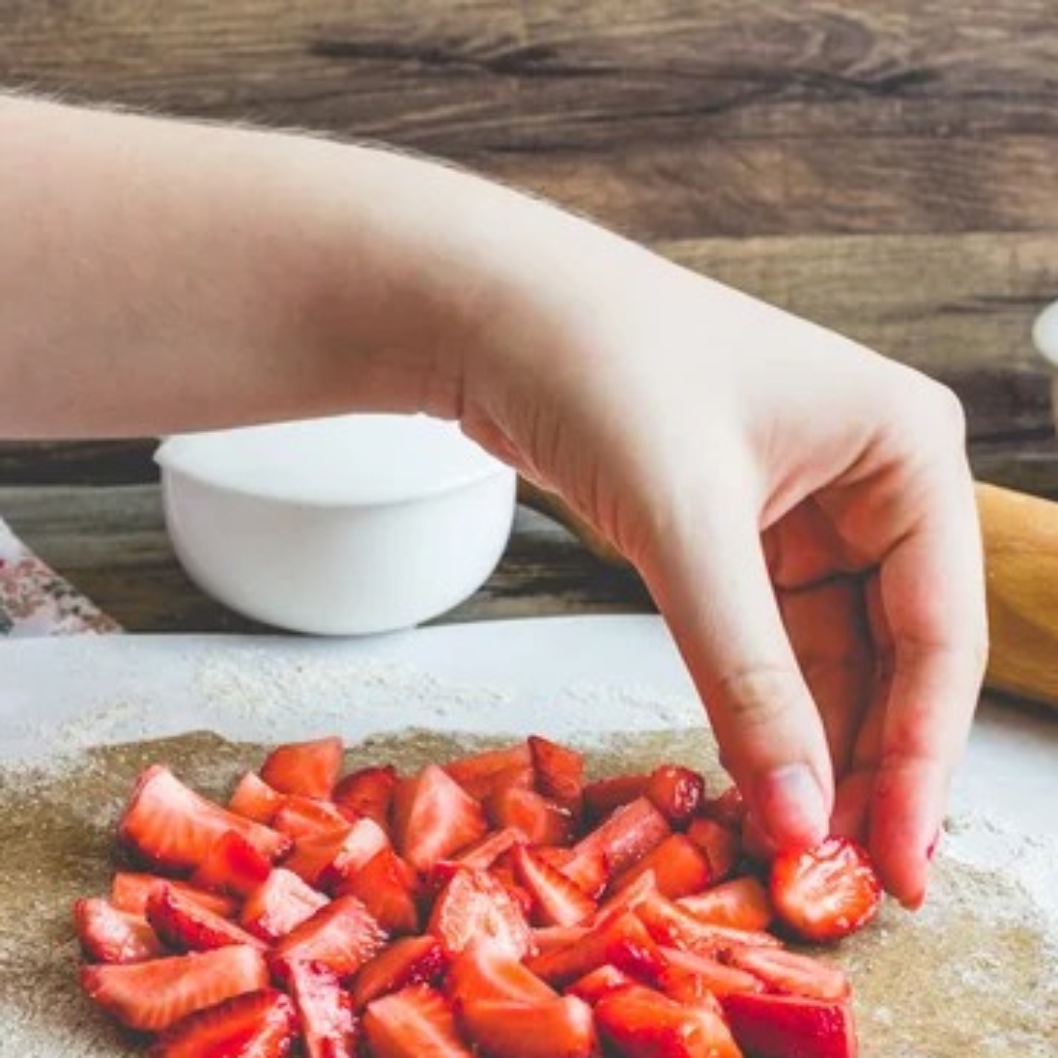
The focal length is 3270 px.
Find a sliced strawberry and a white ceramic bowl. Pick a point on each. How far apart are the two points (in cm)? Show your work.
Sliced strawberry: at (175, 984), depth ≈ 66.8 cm
White ceramic bowl: at (337, 520), depth ≈ 83.2 cm
Gap in the image plane ≈ 11.3 cm
Depth gap = 83.2 - 66.8 = 16.4 cm
Straight-line distance = √(gap in the image plane² + depth gap²) = √(11.3² + 16.4²) = 19.9 cm
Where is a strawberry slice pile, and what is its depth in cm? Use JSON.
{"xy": [459, 934], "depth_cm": 68.7}
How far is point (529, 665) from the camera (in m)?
0.84
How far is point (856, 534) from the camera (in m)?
0.73
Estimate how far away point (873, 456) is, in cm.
70.7
